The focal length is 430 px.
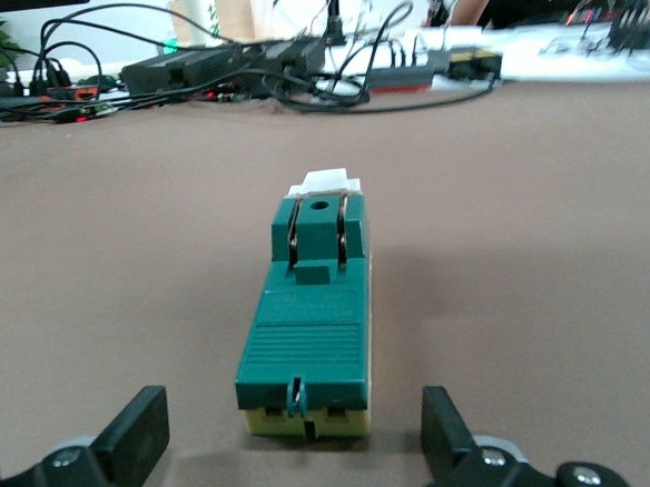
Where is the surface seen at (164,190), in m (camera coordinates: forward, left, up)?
(0.369, 0.137, 0.045)

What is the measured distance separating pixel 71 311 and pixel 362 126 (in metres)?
0.34

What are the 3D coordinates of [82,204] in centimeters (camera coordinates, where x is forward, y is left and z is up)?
(35.9, 20.1, 3.3)

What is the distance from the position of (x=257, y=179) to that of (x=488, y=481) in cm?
30.9

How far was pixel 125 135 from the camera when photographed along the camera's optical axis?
538 millimetres

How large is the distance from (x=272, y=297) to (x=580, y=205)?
0.22 meters

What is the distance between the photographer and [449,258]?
239 millimetres

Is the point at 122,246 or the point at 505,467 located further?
the point at 122,246

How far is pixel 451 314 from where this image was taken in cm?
20.0

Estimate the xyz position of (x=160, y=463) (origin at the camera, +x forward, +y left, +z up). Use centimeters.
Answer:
(14.8, 5.7, -7.7)

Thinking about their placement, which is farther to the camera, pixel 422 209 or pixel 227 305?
pixel 422 209

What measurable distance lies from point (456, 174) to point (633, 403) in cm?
21.8

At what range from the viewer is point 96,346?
20.5cm

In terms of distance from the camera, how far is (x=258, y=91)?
24.80 inches

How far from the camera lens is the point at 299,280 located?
179 millimetres

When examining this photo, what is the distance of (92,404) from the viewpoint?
0.573ft

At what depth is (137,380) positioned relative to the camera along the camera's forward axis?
0.603ft

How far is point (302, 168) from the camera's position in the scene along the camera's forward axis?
0.38 meters

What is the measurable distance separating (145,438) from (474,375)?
0.394ft

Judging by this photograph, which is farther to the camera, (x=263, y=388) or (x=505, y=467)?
(x=263, y=388)

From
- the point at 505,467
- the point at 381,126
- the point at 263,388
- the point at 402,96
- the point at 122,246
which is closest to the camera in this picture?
the point at 505,467

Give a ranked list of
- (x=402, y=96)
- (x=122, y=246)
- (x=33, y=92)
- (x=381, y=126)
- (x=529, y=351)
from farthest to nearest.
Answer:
(x=33, y=92), (x=402, y=96), (x=381, y=126), (x=122, y=246), (x=529, y=351)

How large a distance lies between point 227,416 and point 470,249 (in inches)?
6.23
